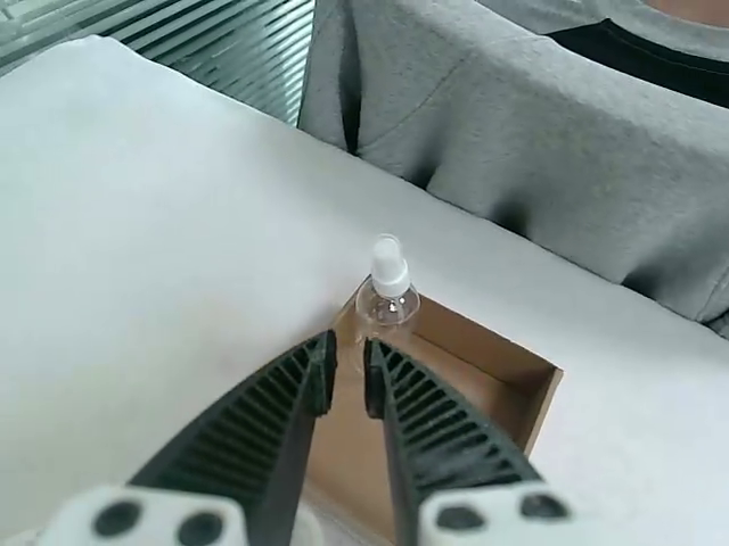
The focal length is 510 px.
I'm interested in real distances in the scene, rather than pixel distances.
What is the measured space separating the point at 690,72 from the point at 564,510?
0.523 meters

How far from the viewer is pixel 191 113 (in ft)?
1.919

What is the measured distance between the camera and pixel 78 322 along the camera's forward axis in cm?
40.2

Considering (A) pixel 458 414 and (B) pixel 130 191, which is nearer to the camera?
(A) pixel 458 414

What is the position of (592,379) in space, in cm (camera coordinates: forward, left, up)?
(42.5, -18.0, -8.8)

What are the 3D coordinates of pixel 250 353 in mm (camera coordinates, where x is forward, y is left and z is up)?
(398, 96, -62)

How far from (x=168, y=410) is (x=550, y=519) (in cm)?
34.6

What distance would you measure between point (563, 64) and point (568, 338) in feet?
0.739

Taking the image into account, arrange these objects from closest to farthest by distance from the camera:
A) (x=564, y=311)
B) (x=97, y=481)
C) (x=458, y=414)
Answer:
(x=458, y=414) < (x=97, y=481) < (x=564, y=311)

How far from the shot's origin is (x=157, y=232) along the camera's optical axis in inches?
18.52

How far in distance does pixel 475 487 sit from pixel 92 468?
0.342m

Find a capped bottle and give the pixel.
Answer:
[387,298]

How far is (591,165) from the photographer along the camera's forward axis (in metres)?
0.434

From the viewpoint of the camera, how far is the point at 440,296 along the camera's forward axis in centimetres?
46.5

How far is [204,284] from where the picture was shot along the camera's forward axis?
17.08 inches

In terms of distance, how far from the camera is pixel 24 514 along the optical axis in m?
0.319

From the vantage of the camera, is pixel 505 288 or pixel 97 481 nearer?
pixel 97 481

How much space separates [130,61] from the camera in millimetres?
634
